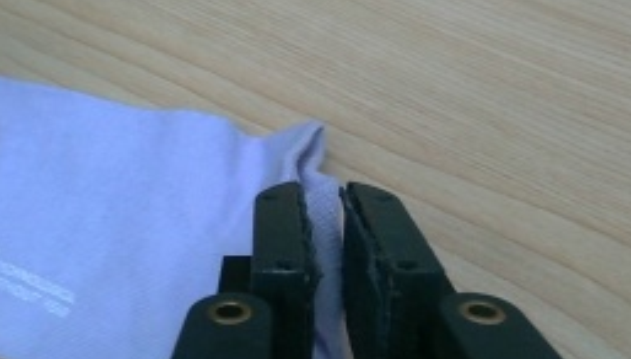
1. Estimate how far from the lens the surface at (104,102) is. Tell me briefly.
Roughly 16.6 cm.
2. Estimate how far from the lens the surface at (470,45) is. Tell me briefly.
Roughly 17.9 cm.
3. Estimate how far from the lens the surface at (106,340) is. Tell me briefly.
Roughly 11.1 cm.
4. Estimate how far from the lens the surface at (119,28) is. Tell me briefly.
Roughly 19.8 cm.
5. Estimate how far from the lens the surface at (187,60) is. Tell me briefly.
Roughly 18.5 cm.
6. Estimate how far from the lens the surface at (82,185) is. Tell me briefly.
Roughly 14.9 cm.
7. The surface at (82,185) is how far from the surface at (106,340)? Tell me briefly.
About 5.5 cm.
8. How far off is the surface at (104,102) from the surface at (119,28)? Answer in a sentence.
I get 4.6 cm.
